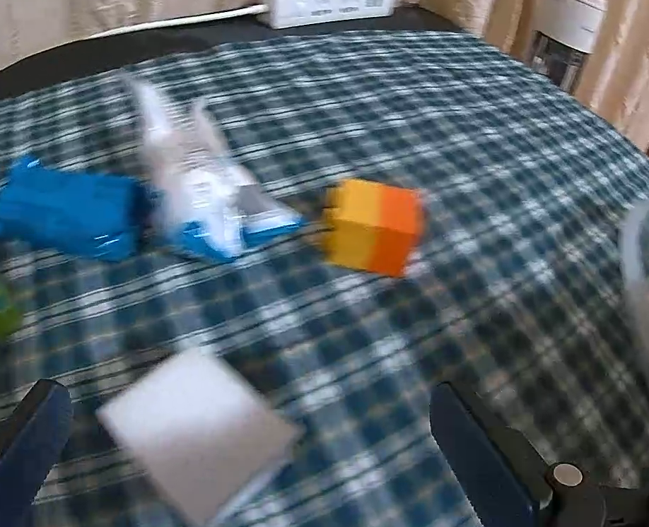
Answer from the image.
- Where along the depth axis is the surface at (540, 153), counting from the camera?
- About 32.2 cm.
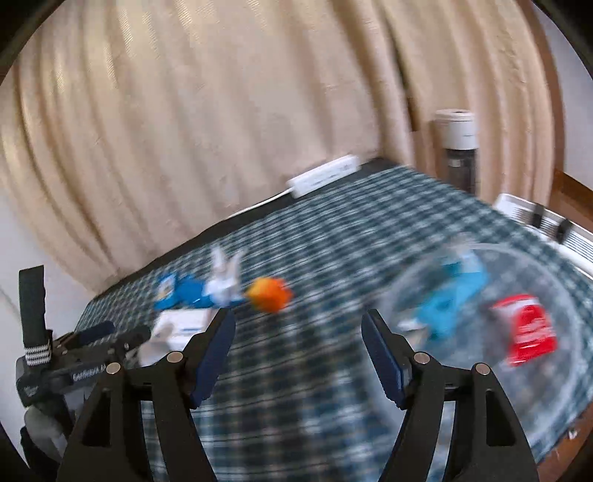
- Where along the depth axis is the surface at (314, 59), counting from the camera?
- About 38.1 cm.
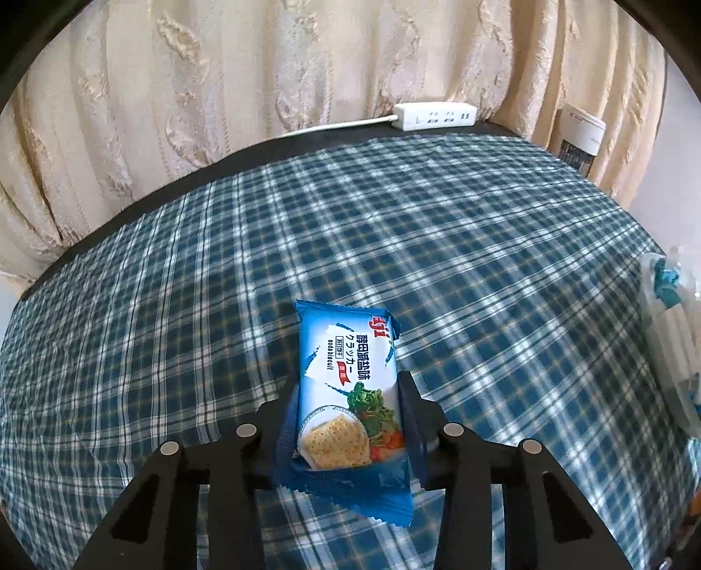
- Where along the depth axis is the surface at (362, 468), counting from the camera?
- About 9.1 cm.
